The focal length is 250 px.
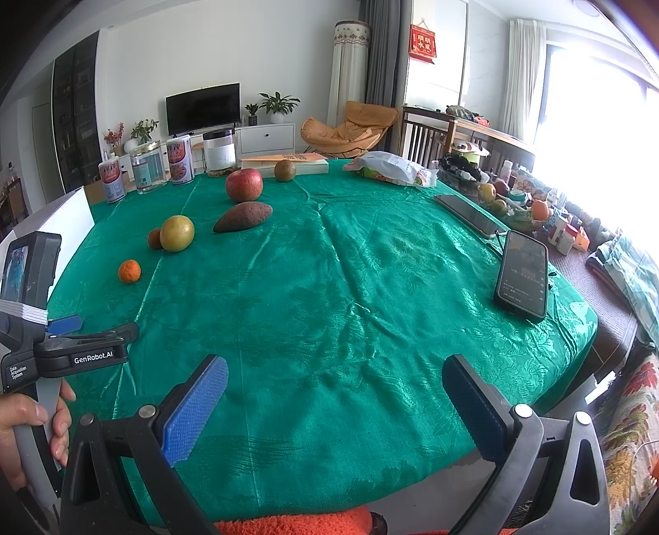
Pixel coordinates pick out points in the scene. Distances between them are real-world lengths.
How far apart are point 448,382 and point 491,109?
3602 millimetres

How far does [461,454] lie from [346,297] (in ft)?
0.594

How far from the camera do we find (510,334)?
0.224 m

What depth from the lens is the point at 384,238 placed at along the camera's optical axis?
348 millimetres

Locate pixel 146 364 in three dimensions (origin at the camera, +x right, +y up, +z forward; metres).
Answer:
(-0.169, -0.073, 0.174)

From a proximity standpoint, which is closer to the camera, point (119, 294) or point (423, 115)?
point (119, 294)

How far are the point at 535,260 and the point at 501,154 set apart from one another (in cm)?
315.9

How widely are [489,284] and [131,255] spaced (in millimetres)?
511

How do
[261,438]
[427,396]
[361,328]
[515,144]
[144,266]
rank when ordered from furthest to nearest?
[515,144], [144,266], [361,328], [427,396], [261,438]

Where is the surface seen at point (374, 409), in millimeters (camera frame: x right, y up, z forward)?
(30, -92, 168)

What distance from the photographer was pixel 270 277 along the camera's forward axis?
27.4cm

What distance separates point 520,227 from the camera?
544 mm

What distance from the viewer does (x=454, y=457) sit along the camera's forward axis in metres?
0.136

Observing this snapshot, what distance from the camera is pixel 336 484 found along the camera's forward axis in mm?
125

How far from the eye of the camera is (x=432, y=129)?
5.779 ft

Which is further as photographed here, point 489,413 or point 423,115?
point 423,115

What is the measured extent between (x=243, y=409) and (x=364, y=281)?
0.179 metres

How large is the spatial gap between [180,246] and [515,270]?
450 millimetres

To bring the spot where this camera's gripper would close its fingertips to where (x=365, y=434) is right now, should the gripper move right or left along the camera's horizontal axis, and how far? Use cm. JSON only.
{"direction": "right", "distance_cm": 2.1}

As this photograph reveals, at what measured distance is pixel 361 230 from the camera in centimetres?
36.3

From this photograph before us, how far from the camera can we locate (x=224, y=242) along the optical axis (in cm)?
32.3

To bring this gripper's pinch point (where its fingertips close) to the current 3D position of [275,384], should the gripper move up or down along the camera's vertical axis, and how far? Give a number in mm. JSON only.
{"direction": "down", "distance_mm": 41}

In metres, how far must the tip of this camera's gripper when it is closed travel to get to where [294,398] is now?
0.071

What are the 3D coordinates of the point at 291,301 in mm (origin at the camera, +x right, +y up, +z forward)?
(-41, -18, 247)

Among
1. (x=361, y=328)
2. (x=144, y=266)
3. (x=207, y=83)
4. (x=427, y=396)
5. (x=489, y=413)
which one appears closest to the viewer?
(x=489, y=413)

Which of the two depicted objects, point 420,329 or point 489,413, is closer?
point 489,413

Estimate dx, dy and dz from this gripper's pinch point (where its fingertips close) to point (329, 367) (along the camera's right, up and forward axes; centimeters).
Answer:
(-0.4, -3.1, 6.5)
